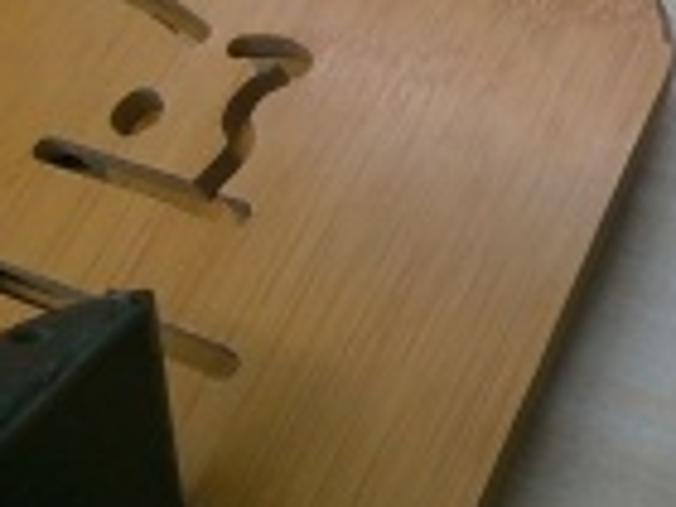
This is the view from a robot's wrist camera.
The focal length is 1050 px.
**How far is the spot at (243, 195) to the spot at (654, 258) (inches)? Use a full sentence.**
The spot at (243, 195) and the spot at (654, 258) sit about 1.7 inches from each other.

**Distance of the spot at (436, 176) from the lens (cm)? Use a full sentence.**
In this image, the depth of the spot at (436, 176) is roughly 10.1 centimetres.

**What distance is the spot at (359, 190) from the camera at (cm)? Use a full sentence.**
The spot at (359, 190) has a depth from the camera of 10.2 centimetres.

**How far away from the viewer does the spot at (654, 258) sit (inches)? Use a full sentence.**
The spot at (654, 258) has a depth from the camera of 4.4 inches.

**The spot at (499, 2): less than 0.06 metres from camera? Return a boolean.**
False

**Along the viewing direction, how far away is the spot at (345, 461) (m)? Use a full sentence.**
In this image, the depth of the spot at (345, 461) is roughly 0.092 metres.

